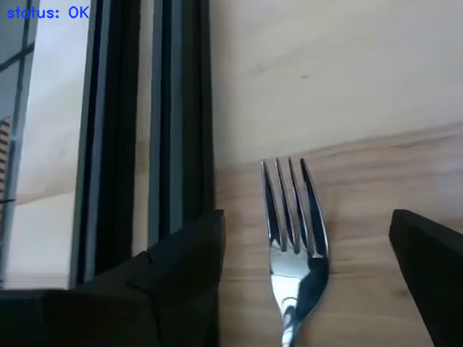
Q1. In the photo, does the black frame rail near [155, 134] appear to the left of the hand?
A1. Yes.

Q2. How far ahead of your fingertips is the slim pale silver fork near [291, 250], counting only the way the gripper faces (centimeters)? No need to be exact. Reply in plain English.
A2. The slim pale silver fork near [291, 250] is 1 centimeter ahead.

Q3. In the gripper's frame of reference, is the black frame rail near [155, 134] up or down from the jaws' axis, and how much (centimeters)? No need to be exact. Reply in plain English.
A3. Moving 2 centimeters up aligns it.

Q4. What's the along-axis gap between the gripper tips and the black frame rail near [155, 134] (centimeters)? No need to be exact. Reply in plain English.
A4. 5 centimeters more.

